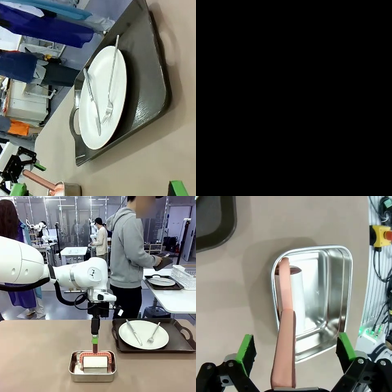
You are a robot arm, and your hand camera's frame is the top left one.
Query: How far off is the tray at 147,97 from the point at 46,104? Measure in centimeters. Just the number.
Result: 459.3
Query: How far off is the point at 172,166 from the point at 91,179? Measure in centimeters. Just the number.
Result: 30.5
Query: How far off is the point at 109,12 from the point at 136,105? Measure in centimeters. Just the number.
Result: 259.3
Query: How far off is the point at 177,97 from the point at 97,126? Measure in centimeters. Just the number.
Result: 26.8
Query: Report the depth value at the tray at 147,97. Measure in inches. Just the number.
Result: 18.0
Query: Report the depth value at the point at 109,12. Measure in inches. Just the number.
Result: 112.7
